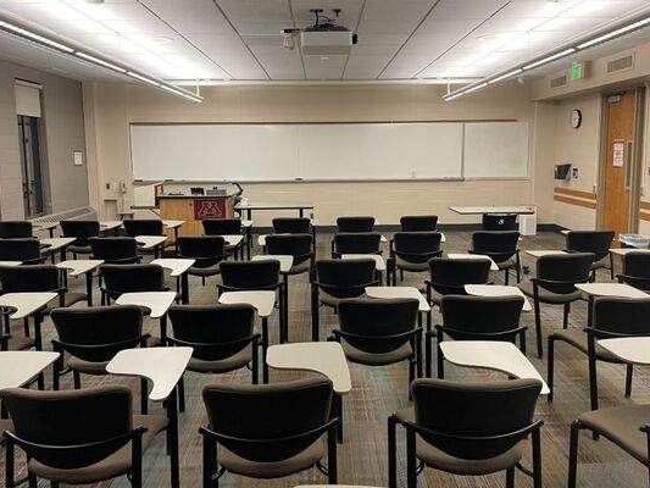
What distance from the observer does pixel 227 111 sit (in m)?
12.2

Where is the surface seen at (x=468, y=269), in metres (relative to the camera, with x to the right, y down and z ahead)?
(1.14, 0.20, 4.69)

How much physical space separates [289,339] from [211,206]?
14.8 feet

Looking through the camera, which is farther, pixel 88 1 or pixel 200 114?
pixel 200 114

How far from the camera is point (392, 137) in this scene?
12417 millimetres

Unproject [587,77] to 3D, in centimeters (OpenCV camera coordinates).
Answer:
(424, -269, 954)

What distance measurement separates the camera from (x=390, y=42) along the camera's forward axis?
7.78 metres

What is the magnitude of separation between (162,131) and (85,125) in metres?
1.50

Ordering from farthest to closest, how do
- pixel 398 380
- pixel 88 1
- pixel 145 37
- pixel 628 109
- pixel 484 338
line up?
pixel 628 109
pixel 145 37
pixel 88 1
pixel 398 380
pixel 484 338

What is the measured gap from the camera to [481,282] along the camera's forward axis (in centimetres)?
477

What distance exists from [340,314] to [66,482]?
1.68 m

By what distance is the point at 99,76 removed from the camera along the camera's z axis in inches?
429

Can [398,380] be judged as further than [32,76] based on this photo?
No

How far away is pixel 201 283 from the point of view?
780 cm

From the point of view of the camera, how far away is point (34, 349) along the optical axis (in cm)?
438

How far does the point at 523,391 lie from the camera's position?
2147 mm

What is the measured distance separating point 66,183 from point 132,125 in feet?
6.21

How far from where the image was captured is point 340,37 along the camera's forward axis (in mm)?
6401

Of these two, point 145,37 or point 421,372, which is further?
point 145,37

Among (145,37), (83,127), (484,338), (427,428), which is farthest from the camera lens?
(83,127)

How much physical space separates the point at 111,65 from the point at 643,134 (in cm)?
743

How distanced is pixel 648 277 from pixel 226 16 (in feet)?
15.6

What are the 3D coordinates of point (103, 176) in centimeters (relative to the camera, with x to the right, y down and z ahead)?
(-455, -139, 1228)
